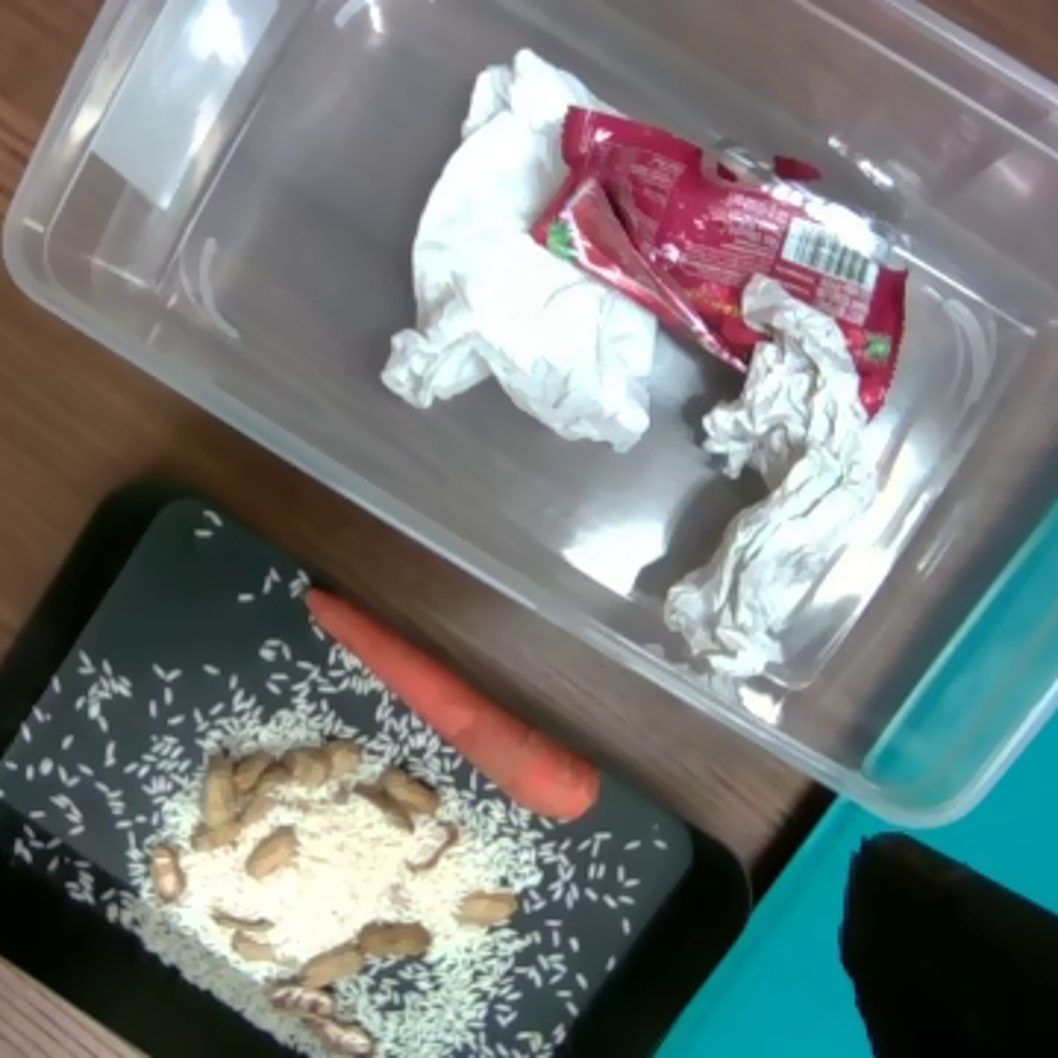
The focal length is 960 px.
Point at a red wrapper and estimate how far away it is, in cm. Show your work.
Position in the image: (680, 221)
Opposite edges: (559, 191), (904, 311)
Size in the image = sqrt((904 - 559)^2 + (311 - 191)^2) = 365 px
Real size: about 12.3 cm
Depth = focal length * real size / size in the image = 960 * 12.3 / 365 = 32.4 cm
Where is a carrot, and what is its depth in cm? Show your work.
Position in the image: (530, 765)
Opposite edges: (330, 633), (589, 806)
Size in the image = sqrt((589 - 330)^2 + (806 - 633)^2) = 311 px
Real size: about 11.3 cm
Depth = focal length * real size / size in the image = 960 * 11.3 / 311 = 34.9 cm
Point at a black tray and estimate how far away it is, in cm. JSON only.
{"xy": [171, 586], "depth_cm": 37.3}
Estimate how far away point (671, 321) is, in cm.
32.0
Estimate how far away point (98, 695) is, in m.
0.38
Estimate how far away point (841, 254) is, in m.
0.32
